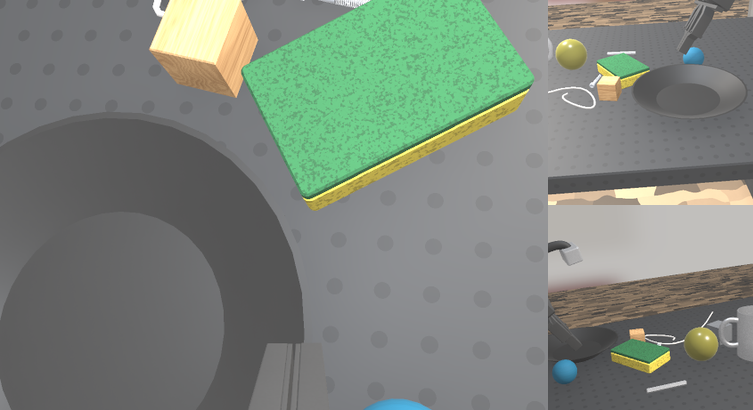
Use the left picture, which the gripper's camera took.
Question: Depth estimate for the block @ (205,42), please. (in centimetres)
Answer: 21.3 centimetres.

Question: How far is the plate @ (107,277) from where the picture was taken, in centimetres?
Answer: About 22.7 centimetres from the camera.

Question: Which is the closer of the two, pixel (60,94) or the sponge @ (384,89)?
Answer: I'd say the sponge @ (384,89).

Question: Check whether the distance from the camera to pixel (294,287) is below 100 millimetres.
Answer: No.

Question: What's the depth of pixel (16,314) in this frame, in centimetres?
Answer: About 23.2 centimetres from the camera.

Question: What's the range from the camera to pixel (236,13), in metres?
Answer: Around 0.215 metres.

